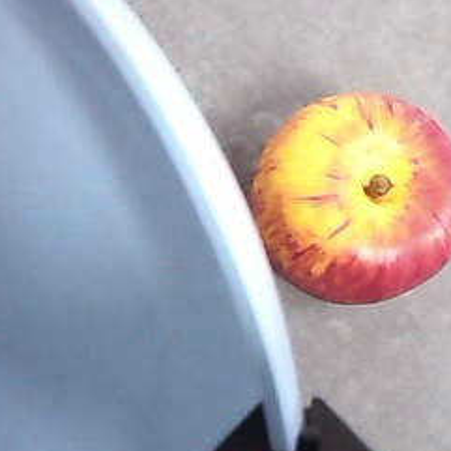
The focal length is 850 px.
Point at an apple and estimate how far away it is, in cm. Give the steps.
Location: (362, 199)
Edges: (328, 98), (394, 295)
Apparent span = sqrt((394 - 328)^2 + (295 - 98)^2) = 208 px
Physical span ≈ 7.2 cm
Distance from the camera = focal length * physical span / apparent span = 850 * 7.2 / 208 = 29.4 cm
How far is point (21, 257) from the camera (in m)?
0.154
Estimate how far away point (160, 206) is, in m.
0.137
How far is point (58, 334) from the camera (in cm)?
15.6
